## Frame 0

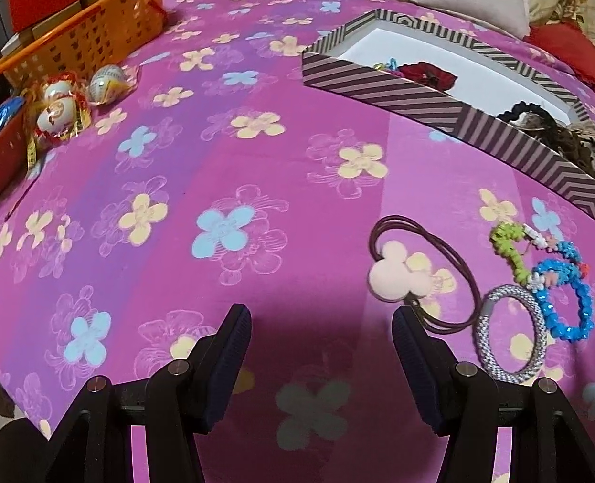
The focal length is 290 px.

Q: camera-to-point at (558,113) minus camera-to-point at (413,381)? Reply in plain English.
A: Relative to the camera, the point at (558,113) is deeper than the point at (413,381) by 6.9 inches.
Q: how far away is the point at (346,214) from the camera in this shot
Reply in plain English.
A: The camera sees the point at (346,214) at a depth of 7.0 inches.
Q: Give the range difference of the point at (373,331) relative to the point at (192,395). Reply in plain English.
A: How much farther the point at (373,331) is than the point at (192,395) from the camera: 2.8 inches.
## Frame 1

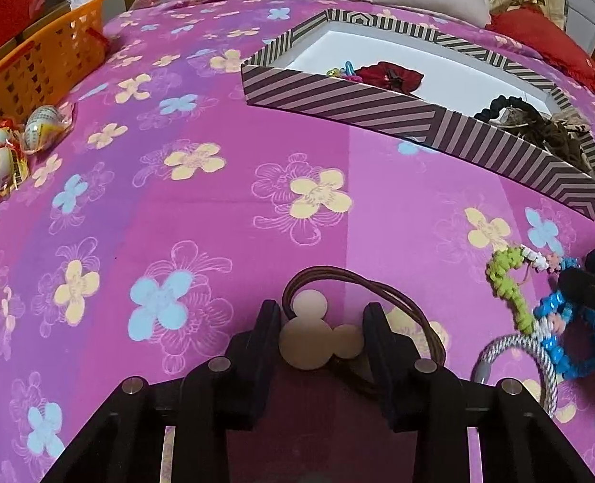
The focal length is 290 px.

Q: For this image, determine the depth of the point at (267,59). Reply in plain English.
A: From the look of it, the point at (267,59) is 8.7 inches from the camera.
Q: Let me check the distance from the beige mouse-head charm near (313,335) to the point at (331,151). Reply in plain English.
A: The 3D distance between the beige mouse-head charm near (313,335) and the point at (331,151) comes to 4.9 inches.
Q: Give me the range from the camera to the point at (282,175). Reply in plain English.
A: From where the picture was taken, the point at (282,175) is about 7.0 inches away.
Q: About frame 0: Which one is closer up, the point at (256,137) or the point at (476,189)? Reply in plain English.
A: Of the point at (256,137) and the point at (476,189), the shallower in depth is the point at (476,189).
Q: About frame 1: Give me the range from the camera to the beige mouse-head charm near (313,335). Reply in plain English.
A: Looking through the camera, the beige mouse-head charm near (313,335) is about 4.5 inches away.
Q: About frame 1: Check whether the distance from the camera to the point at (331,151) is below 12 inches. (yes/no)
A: Yes.
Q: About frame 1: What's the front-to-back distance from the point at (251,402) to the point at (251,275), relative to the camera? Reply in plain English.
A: The range offset of the point at (251,275) beyond the point at (251,402) is 2.8 inches.
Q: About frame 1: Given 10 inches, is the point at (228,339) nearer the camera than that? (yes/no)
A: Yes.
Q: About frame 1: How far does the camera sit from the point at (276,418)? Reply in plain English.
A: The point at (276,418) sits 4.2 inches from the camera.
